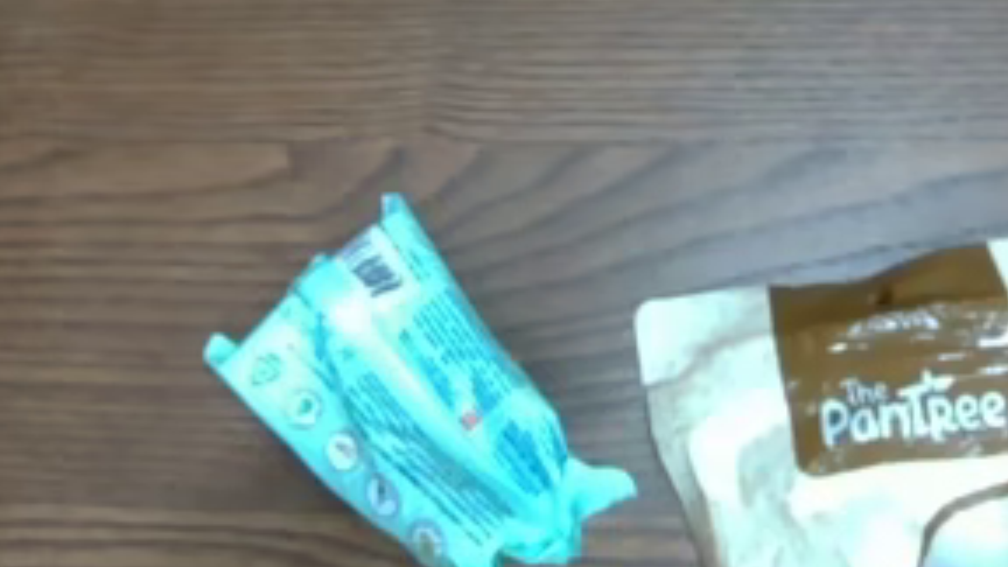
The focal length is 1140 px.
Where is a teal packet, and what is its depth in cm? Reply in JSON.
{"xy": [376, 376], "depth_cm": 34.2}
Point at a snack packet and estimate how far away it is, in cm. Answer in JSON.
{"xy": [911, 418], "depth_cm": 32.9}
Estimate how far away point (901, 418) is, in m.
0.33
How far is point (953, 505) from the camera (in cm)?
32.5
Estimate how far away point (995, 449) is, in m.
0.33
